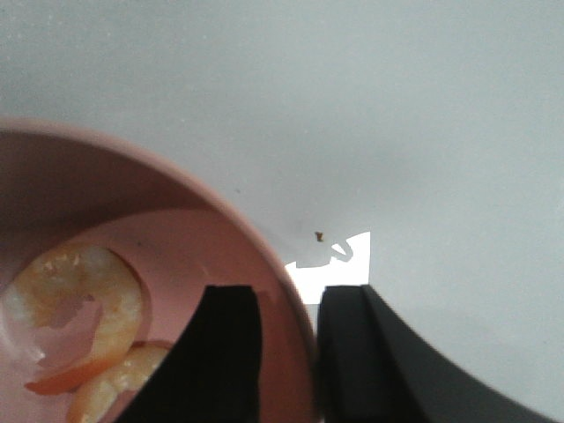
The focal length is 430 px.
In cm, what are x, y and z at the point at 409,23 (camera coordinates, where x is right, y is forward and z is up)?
(4.4, 15.4, 6.3)

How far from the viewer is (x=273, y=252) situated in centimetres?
16.1

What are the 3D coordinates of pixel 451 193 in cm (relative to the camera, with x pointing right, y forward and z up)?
(6.3, 16.4, 0.3)

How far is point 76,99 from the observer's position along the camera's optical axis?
0.141 metres

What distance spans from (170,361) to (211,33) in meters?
0.104

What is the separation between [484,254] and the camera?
0.558 ft

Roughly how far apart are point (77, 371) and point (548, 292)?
18.4cm

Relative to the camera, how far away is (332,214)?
0.522 feet

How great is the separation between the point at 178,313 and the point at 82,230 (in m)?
0.046

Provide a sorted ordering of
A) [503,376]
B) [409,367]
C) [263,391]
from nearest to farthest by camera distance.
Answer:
[409,367], [263,391], [503,376]

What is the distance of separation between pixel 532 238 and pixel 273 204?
10.3 centimetres

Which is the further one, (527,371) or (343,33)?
(527,371)

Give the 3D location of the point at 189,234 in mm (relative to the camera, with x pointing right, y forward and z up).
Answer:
(-35, 157, -12)

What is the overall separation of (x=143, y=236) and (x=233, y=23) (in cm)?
8.1

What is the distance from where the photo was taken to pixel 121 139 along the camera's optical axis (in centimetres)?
14.7

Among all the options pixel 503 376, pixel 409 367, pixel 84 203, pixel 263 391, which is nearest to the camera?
pixel 409 367

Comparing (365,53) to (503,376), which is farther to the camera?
(503,376)

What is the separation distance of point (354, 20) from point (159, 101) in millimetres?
72

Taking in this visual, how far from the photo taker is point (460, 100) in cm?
16.0

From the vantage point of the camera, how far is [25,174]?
0.433 ft

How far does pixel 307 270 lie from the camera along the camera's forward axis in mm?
164

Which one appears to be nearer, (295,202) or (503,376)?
(295,202)

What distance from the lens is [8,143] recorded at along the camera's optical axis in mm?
123
